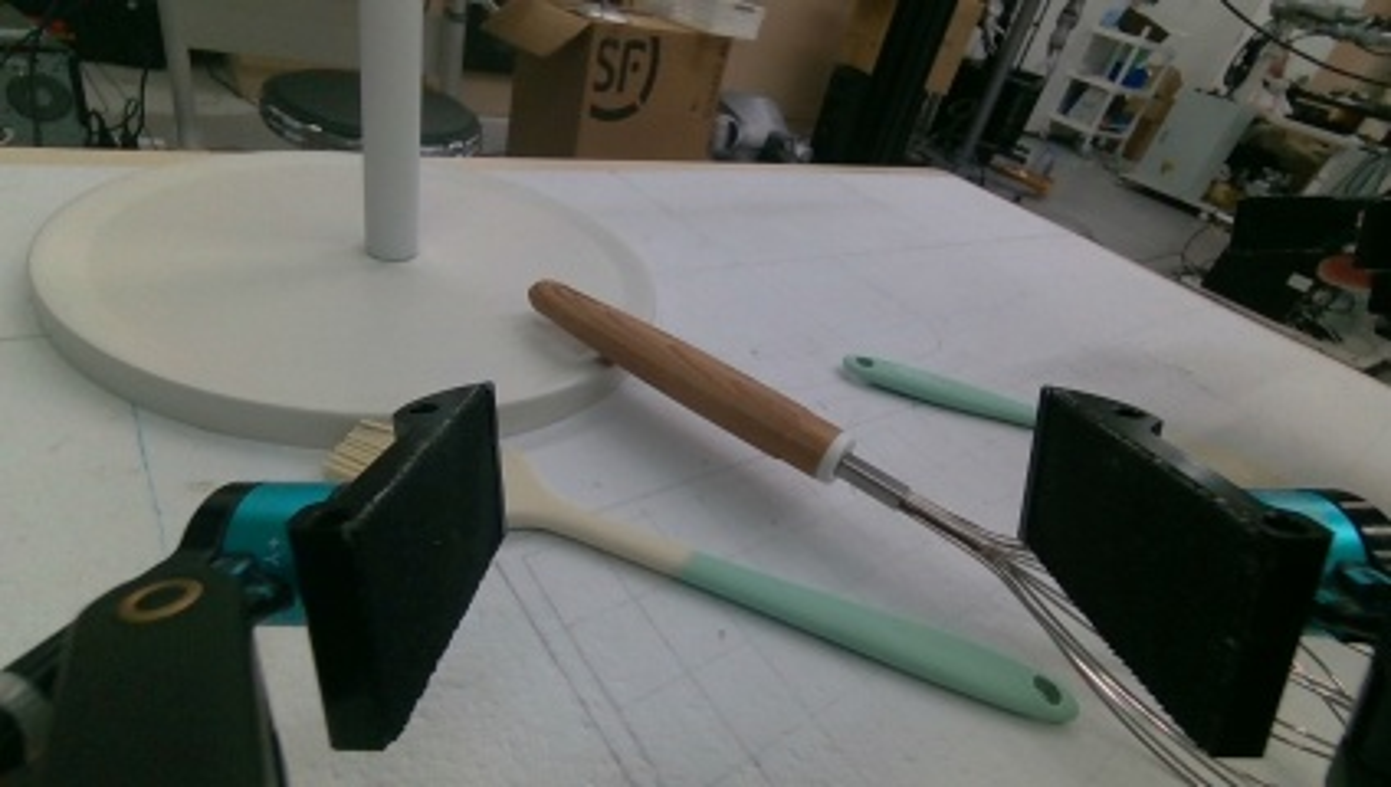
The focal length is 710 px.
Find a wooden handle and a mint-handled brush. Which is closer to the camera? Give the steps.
Wooden handle: pixel (733, 401), depth ≈ 21.3 cm
Mint-handled brush: pixel (923, 650), depth ≈ 18.3 cm
Comparison: 18.3 < 21.3
Answer: mint-handled brush
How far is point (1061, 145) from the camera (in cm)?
411.8
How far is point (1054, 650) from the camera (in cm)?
20.3
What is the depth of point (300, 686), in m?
0.141
